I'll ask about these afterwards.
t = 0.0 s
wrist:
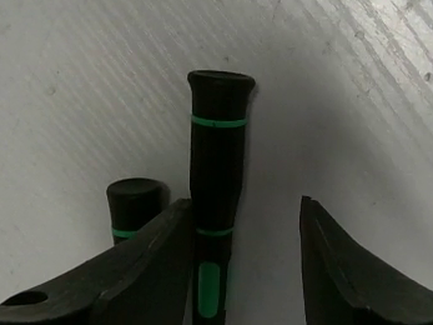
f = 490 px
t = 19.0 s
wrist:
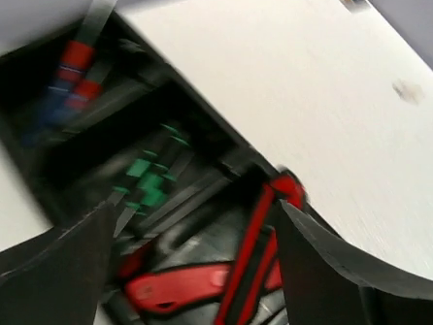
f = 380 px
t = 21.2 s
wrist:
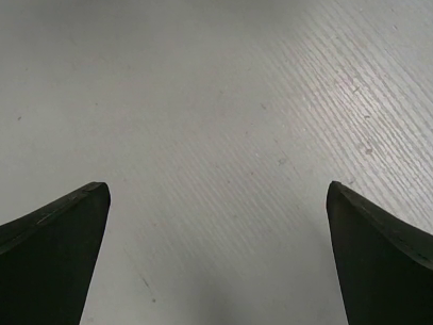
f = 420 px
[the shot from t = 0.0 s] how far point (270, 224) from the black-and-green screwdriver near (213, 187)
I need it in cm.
2.6 cm
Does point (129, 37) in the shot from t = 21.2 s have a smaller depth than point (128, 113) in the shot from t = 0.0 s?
No
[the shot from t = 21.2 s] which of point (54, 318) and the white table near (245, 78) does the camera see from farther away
The white table near (245, 78)
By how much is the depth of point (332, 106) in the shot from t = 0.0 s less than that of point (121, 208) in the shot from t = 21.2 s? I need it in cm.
16.3 cm
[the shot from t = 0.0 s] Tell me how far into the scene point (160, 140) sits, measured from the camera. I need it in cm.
16.2 cm
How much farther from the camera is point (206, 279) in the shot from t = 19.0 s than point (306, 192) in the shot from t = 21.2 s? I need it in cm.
5.4 cm
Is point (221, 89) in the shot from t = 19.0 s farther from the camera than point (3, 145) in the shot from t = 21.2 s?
Yes
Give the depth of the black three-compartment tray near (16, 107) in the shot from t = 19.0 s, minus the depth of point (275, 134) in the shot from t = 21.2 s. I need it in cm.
12.3 cm
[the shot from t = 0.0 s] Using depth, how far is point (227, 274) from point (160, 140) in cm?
5.1 cm
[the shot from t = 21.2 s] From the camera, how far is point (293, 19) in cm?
28.5 cm
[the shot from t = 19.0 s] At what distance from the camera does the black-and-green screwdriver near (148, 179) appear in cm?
37.9 cm
